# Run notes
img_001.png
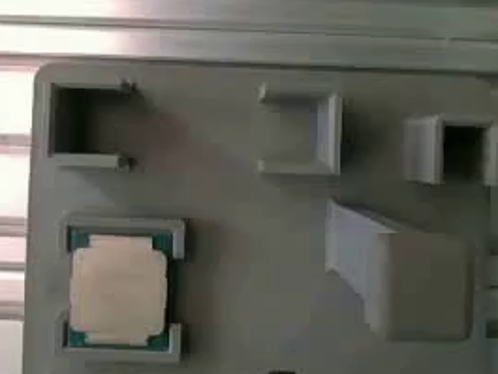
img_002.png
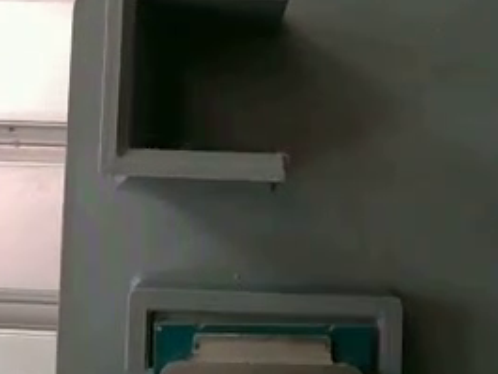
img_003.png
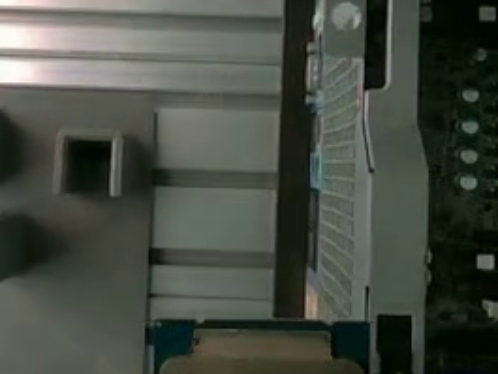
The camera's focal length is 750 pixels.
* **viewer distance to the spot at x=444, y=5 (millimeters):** 345
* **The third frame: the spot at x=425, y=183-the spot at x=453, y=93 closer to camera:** spot at x=425, y=183
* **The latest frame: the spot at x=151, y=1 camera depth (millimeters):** 368
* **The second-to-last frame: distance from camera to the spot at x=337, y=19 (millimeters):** 168
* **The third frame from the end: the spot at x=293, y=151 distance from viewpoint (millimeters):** 347
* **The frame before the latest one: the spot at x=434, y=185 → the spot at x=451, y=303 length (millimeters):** 26
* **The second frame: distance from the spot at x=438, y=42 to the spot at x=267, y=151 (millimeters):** 46
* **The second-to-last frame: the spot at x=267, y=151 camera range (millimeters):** 168
